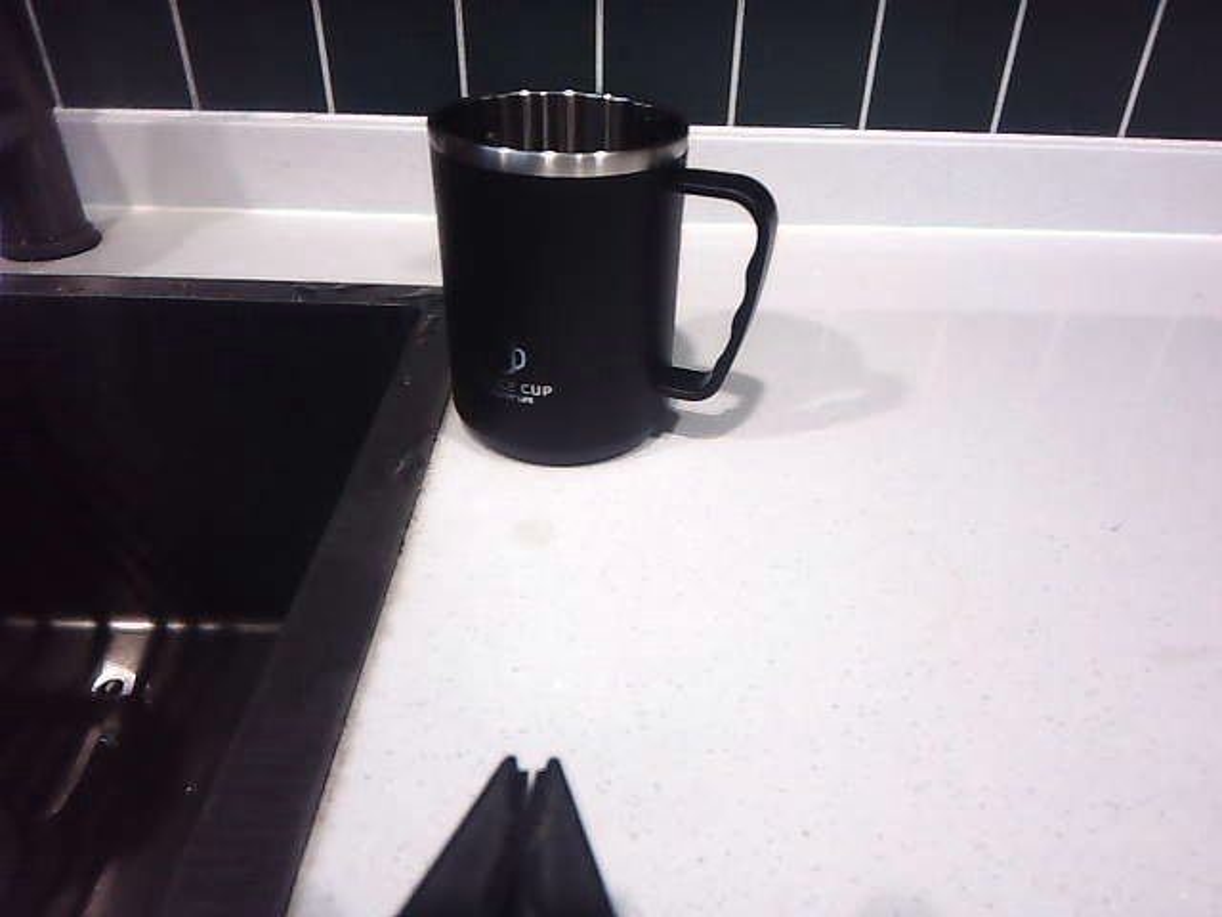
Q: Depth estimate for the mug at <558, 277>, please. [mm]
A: 266
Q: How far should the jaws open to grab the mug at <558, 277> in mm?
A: 106
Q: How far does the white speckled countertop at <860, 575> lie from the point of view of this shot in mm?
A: 268
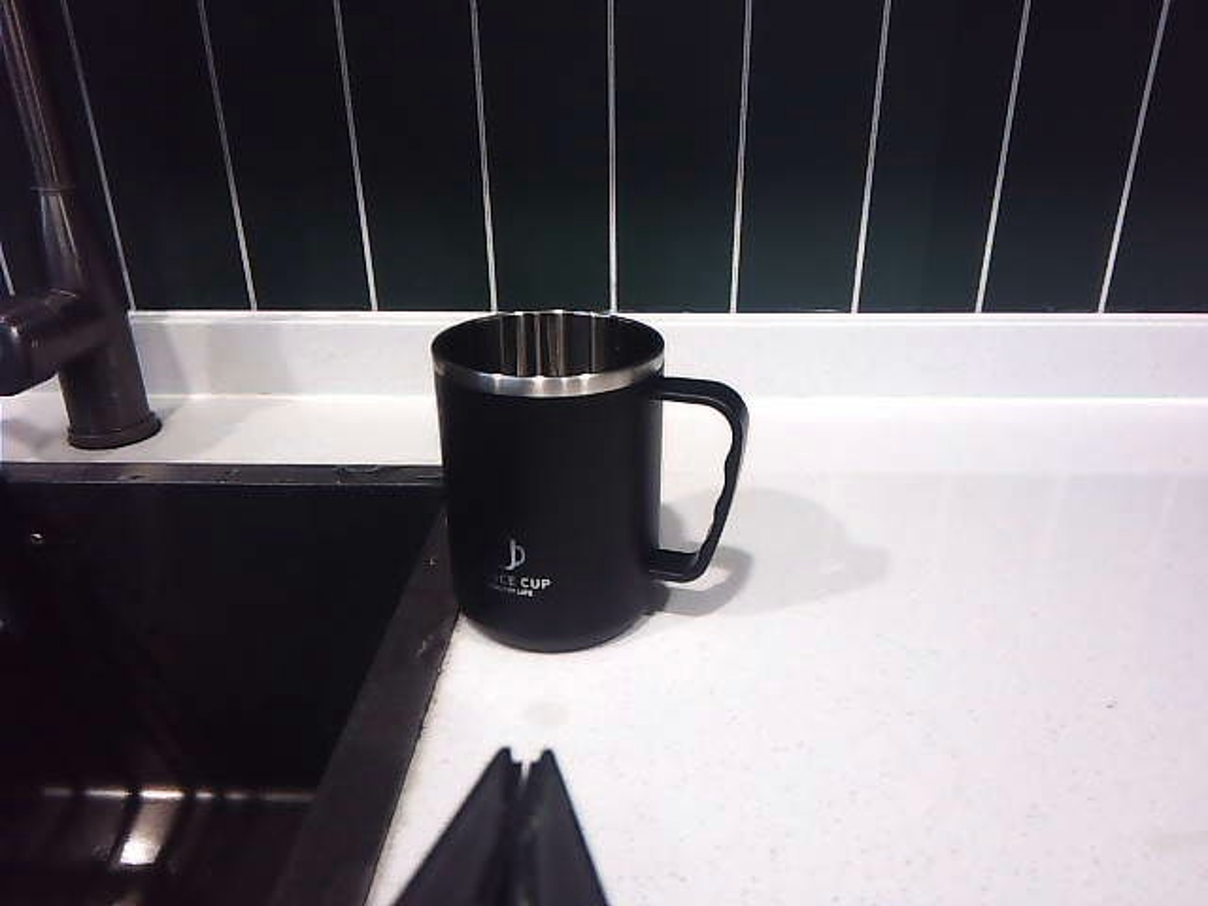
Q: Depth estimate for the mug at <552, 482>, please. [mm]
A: 292
